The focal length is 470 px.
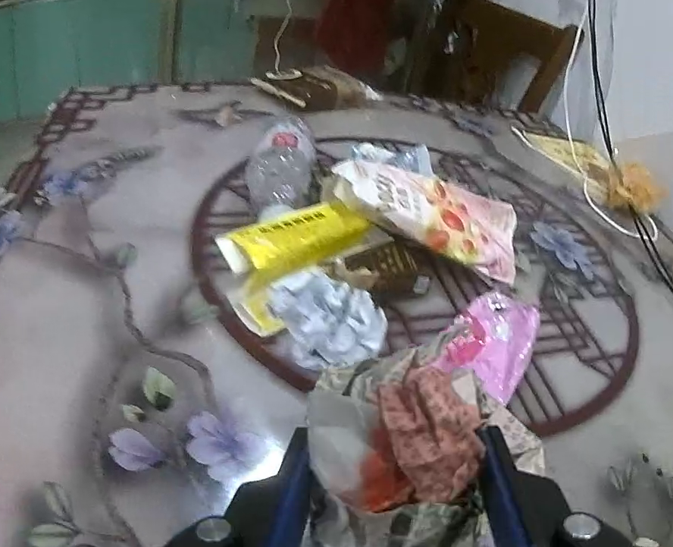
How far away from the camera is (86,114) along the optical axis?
0.557m

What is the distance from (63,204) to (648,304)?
604 millimetres

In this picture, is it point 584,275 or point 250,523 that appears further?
point 584,275

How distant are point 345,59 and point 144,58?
164.5 cm

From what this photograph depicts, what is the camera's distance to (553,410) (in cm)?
29.3

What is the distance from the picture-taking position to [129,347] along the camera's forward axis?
0.286 metres

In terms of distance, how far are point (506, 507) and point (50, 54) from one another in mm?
2803

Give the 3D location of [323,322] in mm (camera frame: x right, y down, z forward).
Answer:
(-7, 27, 257)

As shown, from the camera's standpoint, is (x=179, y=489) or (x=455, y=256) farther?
(x=455, y=256)

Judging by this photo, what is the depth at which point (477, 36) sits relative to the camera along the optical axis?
97.1 centimetres

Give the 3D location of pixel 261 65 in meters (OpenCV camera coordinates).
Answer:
(-0.214, -0.563, 1.170)

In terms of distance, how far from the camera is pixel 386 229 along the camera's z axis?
348 millimetres

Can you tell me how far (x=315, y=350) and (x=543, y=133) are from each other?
695 millimetres

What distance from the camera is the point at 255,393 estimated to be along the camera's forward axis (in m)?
0.275

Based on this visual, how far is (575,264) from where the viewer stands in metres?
0.445

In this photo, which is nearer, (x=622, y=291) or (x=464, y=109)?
(x=622, y=291)

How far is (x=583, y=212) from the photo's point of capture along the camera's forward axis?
548 millimetres

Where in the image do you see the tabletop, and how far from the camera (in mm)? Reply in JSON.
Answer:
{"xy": [24, 377], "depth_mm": 252}
